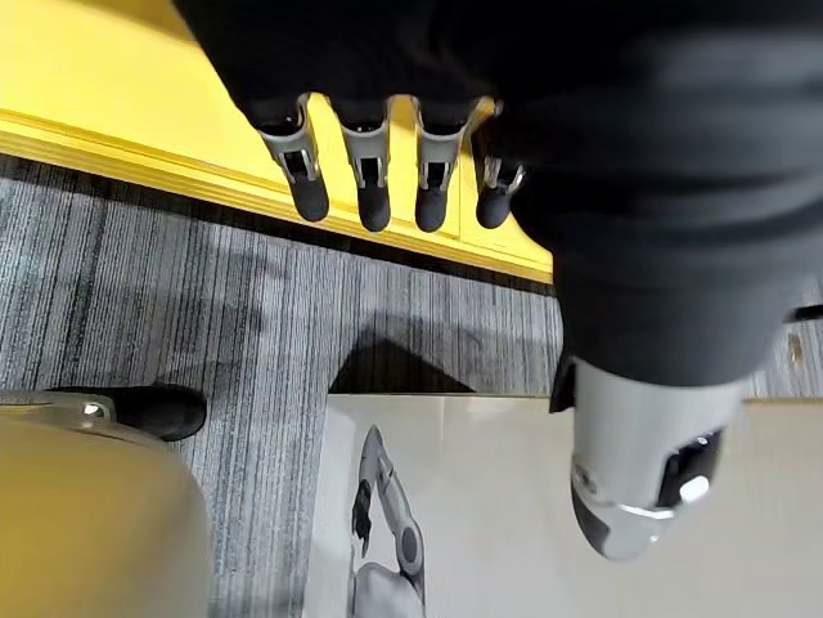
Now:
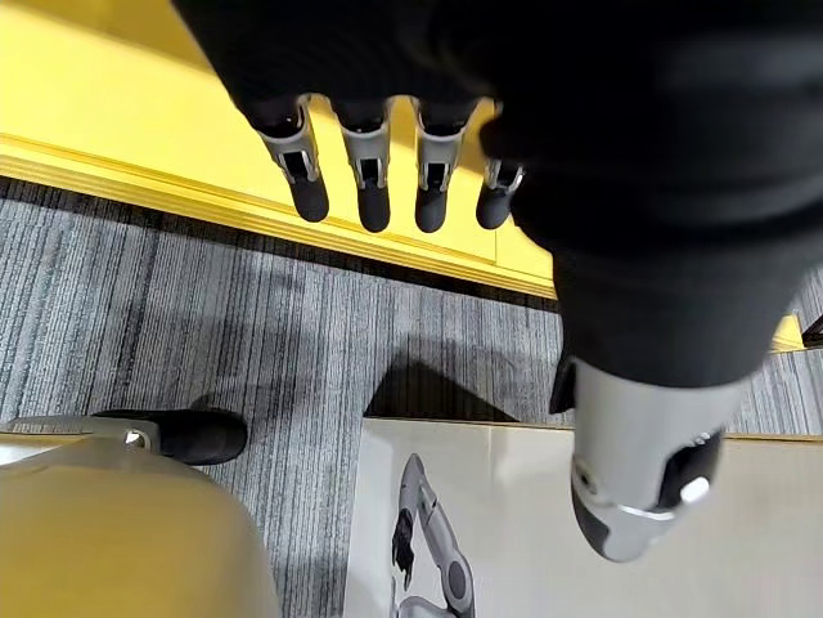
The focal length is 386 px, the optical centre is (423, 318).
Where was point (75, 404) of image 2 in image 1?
[21, 381]
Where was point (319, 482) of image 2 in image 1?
[283, 457]
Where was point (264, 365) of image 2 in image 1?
[224, 340]
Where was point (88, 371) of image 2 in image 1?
[34, 346]
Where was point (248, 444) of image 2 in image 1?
[208, 421]
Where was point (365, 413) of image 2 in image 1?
[330, 390]
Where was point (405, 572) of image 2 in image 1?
[363, 540]
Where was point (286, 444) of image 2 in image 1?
[248, 421]
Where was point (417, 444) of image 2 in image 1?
[378, 418]
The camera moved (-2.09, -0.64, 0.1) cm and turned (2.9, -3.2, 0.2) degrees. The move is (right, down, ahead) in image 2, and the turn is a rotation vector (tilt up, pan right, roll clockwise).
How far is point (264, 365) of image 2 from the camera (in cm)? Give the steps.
Same point in image 1: (224, 340)
Lens distortion: small
Without the rotation = (224, 340) rotated by (-2.9, 3.2, -0.2) degrees = (250, 359)
Parallax in x = 250 - 264 = -14 px
Pixels from centre = 250 - 423 = -173 px
Depth = (focal length · move right - pixels from centre · move ahead) / parallax = (386 · (-2.09) - (-173) · 0.1) / (-14) = (-806.74 - (-17.3)) / (-14) = -789.44 / (-14) = 56.4 cm
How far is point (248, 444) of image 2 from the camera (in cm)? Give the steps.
Same point in image 1: (208, 421)
Lens distortion: small
Without the rotation = (208, 421) rotated by (-2.9, 3.2, -0.2) degrees = (233, 440)
Parallax in x = 233 - 248 = -15 px
Pixels from centre = 233 - 423 = -190 px
Depth = (focal length · move right - pixels from centre · move ahead) / parallax = (386 · (-2.09) - (-190) · 0.1) / (-15) = (-806.74 - (-19)) / (-15) = -787.74 / (-15) = 52.5 cm
